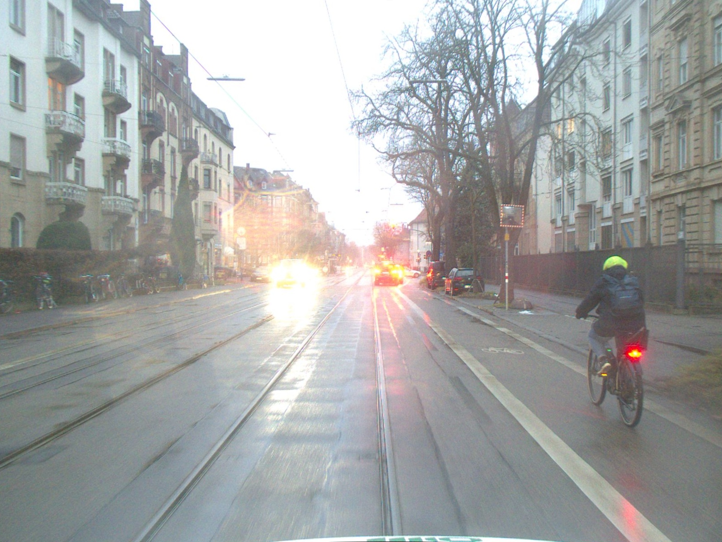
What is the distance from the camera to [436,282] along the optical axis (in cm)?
4843

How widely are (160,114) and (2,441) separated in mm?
55939

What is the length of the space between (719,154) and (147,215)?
4070cm

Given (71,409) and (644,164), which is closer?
(71,409)

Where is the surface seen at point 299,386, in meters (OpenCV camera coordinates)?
(-0.78, 1.41, 9.34)

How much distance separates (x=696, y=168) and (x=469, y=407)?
2918 centimetres

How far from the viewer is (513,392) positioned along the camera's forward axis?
29.2ft

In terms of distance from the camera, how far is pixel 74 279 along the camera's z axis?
28025mm

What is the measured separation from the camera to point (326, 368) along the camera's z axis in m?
10.9

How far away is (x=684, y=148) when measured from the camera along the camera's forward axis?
34998mm

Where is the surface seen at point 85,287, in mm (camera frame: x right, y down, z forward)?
(-10693, 614, 28658)

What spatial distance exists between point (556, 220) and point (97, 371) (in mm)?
52271

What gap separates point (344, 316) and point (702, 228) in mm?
19576

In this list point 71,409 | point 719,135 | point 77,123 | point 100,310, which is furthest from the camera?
point 77,123

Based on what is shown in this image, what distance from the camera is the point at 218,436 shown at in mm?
6692

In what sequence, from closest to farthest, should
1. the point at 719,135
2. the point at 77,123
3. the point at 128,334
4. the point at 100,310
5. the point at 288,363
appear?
the point at 288,363 < the point at 128,334 < the point at 100,310 < the point at 719,135 < the point at 77,123

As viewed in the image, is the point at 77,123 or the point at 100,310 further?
the point at 77,123

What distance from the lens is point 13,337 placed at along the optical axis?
17.2 metres

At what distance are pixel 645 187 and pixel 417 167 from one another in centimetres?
1557

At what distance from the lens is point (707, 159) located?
32.1 metres

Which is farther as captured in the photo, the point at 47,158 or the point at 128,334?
the point at 47,158

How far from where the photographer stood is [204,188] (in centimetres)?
7314

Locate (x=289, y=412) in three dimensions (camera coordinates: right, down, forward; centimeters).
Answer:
(-75, 142, 774)
